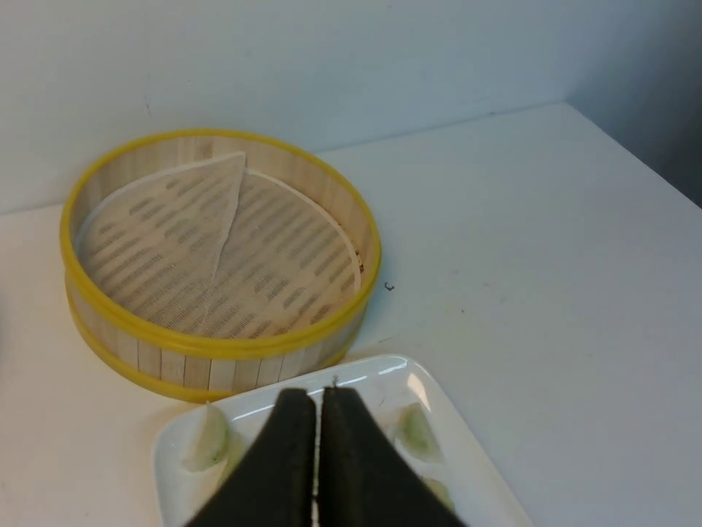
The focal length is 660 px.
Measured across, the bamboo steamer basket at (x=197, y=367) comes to 26 centimetres.
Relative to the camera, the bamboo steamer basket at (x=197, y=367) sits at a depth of 47 centimetres.
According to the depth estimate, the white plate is 53 centimetres from the camera.
